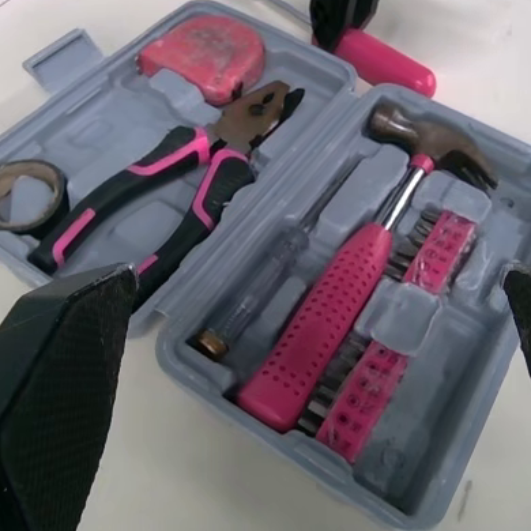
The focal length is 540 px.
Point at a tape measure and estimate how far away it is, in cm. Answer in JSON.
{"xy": [200, 55], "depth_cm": 29.4}
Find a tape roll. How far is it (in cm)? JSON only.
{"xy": [18, 191], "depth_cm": 24.7}
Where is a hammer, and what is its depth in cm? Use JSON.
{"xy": [343, 294], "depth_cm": 22.0}
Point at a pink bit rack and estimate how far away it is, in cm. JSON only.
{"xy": [439, 253], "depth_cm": 23.5}
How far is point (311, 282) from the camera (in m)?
0.231
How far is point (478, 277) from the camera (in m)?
0.233
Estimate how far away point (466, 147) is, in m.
0.267
